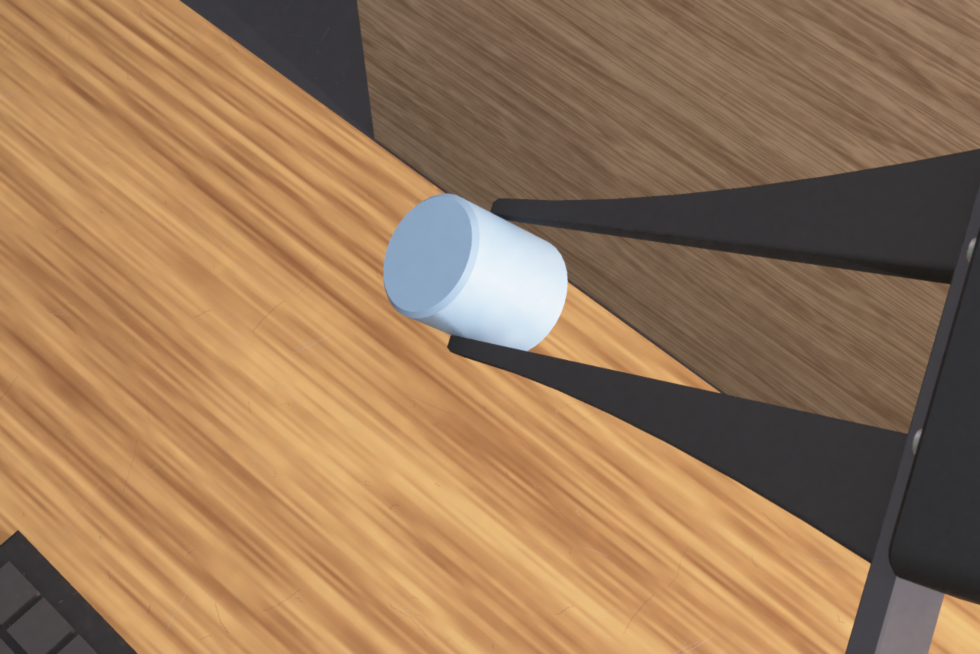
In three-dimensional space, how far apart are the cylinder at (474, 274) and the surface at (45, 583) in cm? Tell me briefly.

~25.9 cm

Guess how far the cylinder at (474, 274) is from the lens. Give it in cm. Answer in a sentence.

It's roughly 33.0 cm from the lens.

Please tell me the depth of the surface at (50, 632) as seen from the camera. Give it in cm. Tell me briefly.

Roughly 50.4 cm from the viewpoint.

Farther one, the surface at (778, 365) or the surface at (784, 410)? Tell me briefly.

The surface at (778, 365).

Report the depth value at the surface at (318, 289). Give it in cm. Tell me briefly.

Roughly 58.9 cm.

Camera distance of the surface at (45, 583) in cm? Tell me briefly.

Approximately 51.6 cm.

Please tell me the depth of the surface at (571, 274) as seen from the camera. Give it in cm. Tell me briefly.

133.3 cm or so.

